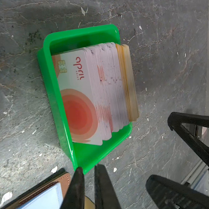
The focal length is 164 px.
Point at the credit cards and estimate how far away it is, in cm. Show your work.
Pixel: (85, 101)
Endpoints: (88, 46), (111, 136)
Size in pixels = √((111 − 88)² + (136 − 46)²) = 93 px
Actual size ≈ 8.9 cm
Depth = focal length × actual size / size in pixels = 164 × 8.9 / 93 = 15.7 cm
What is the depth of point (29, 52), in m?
0.165
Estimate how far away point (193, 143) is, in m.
0.193
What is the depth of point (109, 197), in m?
0.070
